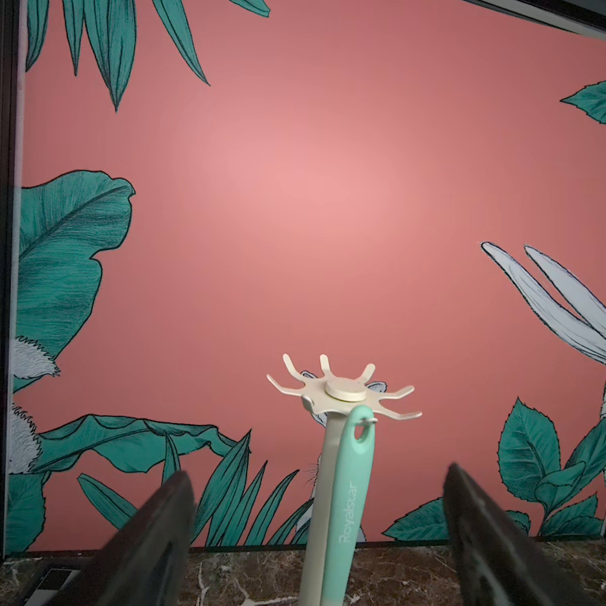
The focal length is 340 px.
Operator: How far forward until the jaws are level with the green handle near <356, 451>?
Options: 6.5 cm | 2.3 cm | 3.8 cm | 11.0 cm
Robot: 6.5 cm
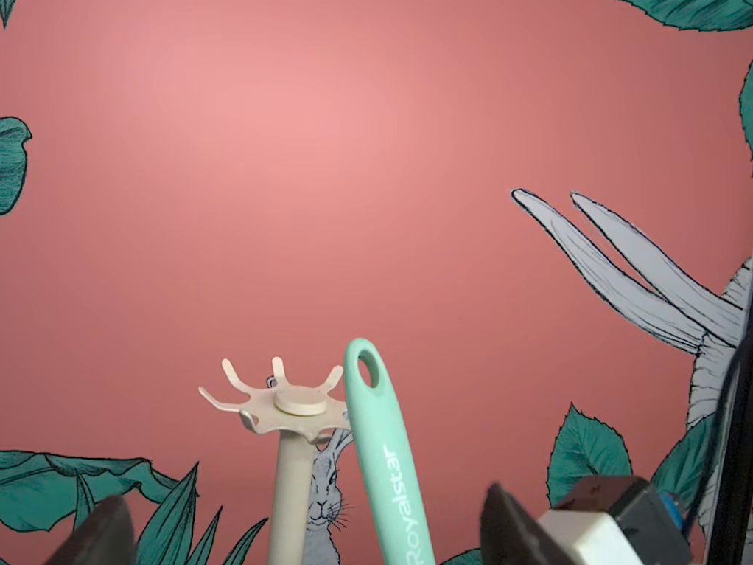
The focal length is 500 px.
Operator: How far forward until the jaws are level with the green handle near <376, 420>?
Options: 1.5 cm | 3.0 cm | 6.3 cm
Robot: 6.3 cm
